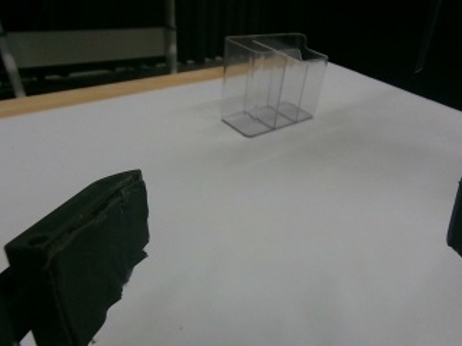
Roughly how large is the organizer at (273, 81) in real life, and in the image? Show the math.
True span ~ 12.3 cm
Opposite edges: (273, 33), (273, 130)
Apparent span = 130 - 33 = 97 px
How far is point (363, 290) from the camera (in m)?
0.222
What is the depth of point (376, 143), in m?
0.416
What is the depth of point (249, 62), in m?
0.341
